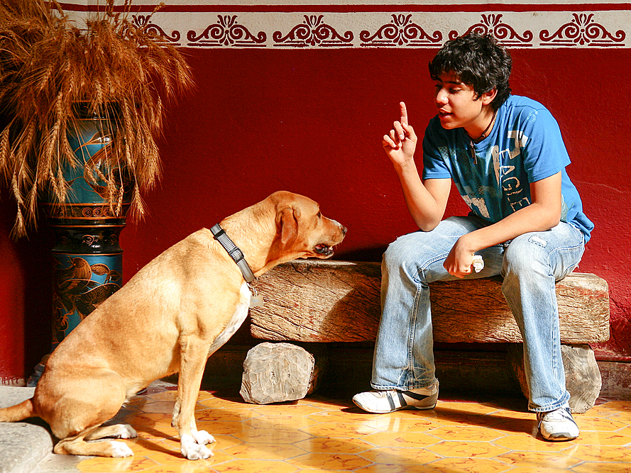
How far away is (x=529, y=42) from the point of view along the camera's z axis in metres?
3.44

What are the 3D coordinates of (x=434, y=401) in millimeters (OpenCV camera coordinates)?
(585, 808, 3073)

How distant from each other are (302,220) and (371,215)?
1056 mm

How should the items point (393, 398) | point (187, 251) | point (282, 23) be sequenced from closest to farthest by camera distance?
point (187, 251)
point (393, 398)
point (282, 23)

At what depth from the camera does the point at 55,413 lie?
231 centimetres

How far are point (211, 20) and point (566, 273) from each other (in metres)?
2.36

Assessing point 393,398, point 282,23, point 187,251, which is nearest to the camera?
point 187,251

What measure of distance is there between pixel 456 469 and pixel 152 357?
1.22 m

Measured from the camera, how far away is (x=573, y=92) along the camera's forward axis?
344cm

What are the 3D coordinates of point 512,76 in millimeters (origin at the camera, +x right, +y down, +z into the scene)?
(1089, -884, 3470)

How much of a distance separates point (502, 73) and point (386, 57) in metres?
0.91

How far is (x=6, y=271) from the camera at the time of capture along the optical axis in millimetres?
3255

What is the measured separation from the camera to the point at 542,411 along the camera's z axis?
265cm

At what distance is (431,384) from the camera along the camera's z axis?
3.02 meters

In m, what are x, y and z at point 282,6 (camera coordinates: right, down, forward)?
(-0.19, -1.30, 3.54)

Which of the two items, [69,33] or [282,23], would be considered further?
[282,23]

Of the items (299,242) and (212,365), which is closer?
(299,242)

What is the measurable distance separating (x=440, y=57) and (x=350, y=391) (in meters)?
1.83

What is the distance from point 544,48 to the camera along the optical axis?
343 cm

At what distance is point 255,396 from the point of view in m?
3.16

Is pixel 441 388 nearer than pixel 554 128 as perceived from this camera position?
No

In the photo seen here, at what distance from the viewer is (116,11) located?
11.8 feet

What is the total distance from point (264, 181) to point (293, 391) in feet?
4.05
